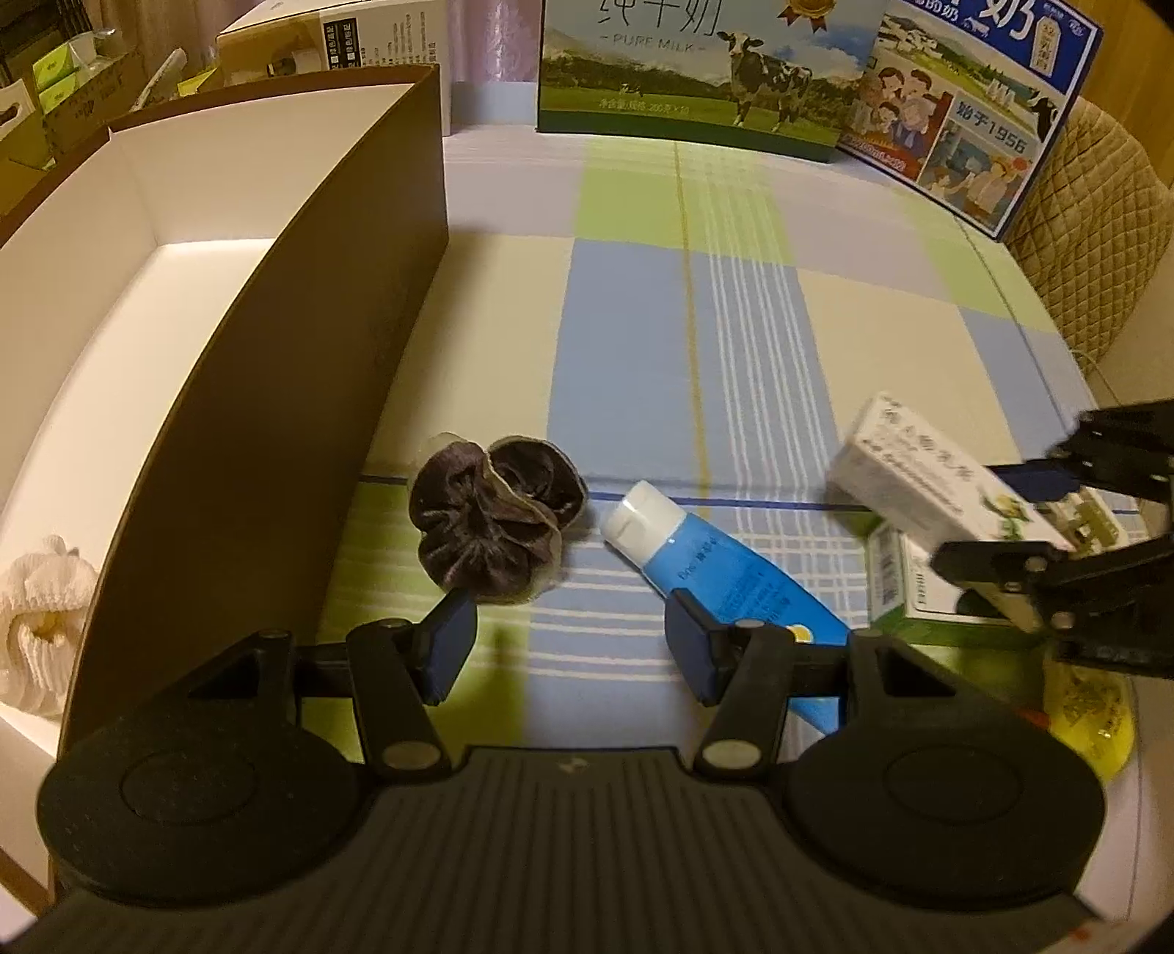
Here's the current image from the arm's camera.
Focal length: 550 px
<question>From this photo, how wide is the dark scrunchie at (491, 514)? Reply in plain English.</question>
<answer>Maybe 57 mm.</answer>
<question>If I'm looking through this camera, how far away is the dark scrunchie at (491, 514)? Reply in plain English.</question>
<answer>The camera is 177 mm from the dark scrunchie at (491, 514).</answer>
